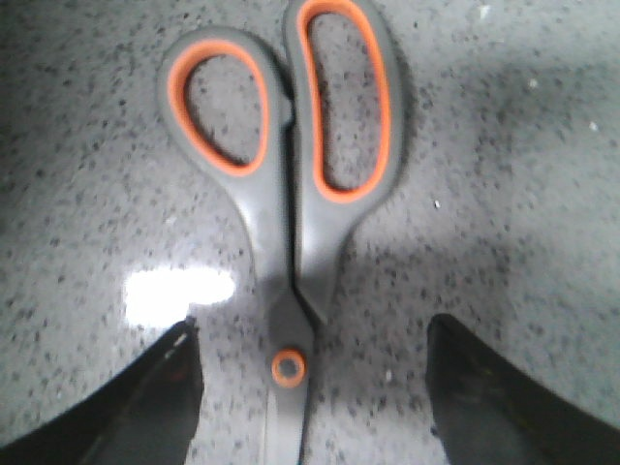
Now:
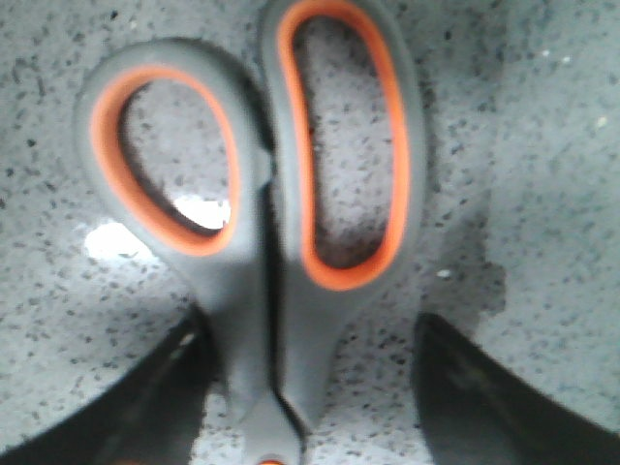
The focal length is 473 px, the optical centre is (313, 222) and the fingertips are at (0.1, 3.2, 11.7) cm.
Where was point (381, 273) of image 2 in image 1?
[372, 190]
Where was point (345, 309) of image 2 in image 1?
[346, 219]
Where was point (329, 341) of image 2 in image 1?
[334, 244]
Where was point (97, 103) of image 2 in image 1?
[174, 65]
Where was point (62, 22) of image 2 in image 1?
[151, 20]
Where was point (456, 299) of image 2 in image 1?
[434, 223]
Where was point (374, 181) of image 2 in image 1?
[367, 129]
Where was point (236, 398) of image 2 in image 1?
[263, 293]
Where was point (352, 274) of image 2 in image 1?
[351, 193]
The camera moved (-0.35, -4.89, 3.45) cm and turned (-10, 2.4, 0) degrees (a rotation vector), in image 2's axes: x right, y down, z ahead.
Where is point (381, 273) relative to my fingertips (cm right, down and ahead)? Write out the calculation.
Same point in image 1: (372, 190)
Lens distortion: small
With the camera's turn undone = (372, 190) rotated by (10, -2.4, 0) degrees = (353, 106)
Disparity in y = 106 - 273 = -167 px
Pixels from centre = 106 - 222 = -116 px
Depth = (focal length · move down - pixels from centre · move ahead) / disparity = (473 · (-4.89) - (-116) · 3.45) / (-167) = (-2312.97 - (-400.2)) / (-167) = -1912.77 / (-167) = 11.5 cm
Right of the camera = (x - centre x) · depth / focal length = (381 - 313) · 11.5 / 473 = 1.7 cm
Down from the camera = (y - centre y) · depth / focal length = (273 - 222) · 11.5 / 473 = 1.2 cm
From the fingertips = (right, down, depth) - fingertips = (1.7, 1.2, 11.5) - (0.1, 3.2, 11.7) = (1.6, -2.0, -0.2) cm
Would the fingertips close on that exact spot? no
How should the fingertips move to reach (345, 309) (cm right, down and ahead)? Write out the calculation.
Same point in image 1: (346, 219)
Lens distortion: small
With the camera's turn undone = (346, 219) rotated by (10, -2.4, 0) degrees = (326, 136)
Disparity in y = 136 - 309 = -173 px
Pixels from centre = 136 - 222 = -86 px
Depth = (focal length · move down - pixels from centre · move ahead) / disparity = (473 · (-4.89) - (-86) · 3.45) / (-173) = (-2312.97 - (-296.7)) / (-173) = -2016.27 / (-173) = 11.7 cm
Right of the camera = (x - centre x) · depth / focal length = (345 - 313) · 11.7 / 473 = 0.8 cm
Down from the camera = (y - centre y) · depth / focal length = (309 - 222) · 11.7 / 473 = 2.2 cm
From the fingertips = (right, down, depth) - fingertips = (0.8, 2.2, 11.7) - (0.1, 3.2, 11.7) = (0.7, -1.0, 0.0) cm
Would the fingertips close on that exact spot? maybe
